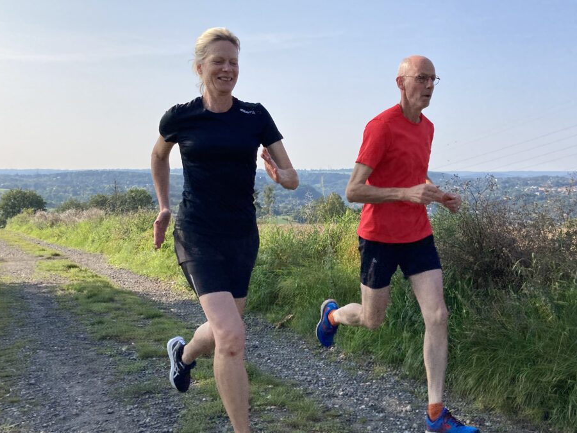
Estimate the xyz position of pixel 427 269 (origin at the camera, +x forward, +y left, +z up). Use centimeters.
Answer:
(396, -91, -35)

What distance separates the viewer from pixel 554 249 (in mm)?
4982

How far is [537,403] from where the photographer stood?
4.00 metres

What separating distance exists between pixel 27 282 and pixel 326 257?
6.36 metres

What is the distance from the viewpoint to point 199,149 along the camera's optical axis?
3457mm

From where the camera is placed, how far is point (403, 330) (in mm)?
5468

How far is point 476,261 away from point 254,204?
2.46m

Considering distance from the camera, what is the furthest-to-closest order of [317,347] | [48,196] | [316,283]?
[48,196]
[316,283]
[317,347]

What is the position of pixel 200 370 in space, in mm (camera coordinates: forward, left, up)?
(5138, 733, -1281)

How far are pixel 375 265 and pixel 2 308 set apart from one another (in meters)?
6.44

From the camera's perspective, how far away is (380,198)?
388 centimetres

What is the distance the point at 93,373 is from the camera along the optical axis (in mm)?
5335

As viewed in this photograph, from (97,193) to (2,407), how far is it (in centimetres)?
5906

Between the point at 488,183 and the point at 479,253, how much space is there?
74 cm

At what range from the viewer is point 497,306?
4.78 meters

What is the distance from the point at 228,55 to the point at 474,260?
3.02m

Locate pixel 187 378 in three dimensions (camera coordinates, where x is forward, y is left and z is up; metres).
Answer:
(4.29, 0.70, -1.12)

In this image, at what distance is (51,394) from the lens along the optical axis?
15.7ft

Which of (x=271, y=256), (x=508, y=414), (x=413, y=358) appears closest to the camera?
(x=508, y=414)

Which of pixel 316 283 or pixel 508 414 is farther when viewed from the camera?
pixel 316 283

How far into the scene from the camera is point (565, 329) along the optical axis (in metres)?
4.22

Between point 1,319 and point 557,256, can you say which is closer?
point 557,256

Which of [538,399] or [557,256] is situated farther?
[557,256]
